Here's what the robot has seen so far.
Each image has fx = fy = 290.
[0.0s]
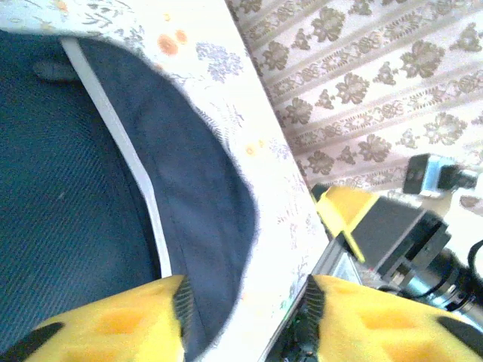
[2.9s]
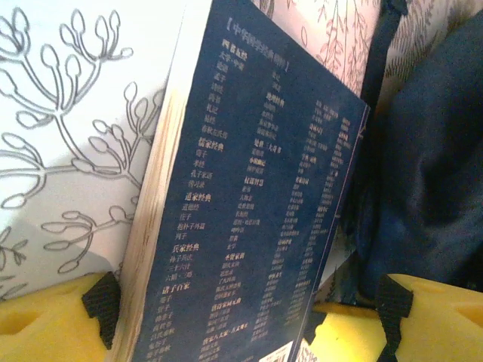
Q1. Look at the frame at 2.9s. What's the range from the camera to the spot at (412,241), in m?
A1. 0.154 m

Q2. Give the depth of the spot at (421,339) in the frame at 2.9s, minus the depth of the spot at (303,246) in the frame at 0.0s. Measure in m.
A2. -0.582 m

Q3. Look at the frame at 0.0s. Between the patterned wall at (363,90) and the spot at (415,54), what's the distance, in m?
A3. 0.111 m

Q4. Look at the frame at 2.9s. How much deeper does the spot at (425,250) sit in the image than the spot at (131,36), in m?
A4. 0.070 m

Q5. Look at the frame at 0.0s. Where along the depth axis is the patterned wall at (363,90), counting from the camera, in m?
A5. 0.616 m

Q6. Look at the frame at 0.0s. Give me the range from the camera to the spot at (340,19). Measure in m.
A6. 0.584 m

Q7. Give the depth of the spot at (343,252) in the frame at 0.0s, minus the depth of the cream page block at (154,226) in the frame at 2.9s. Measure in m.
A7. 0.692 m

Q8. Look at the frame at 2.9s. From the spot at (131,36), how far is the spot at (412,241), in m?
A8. 0.158 m

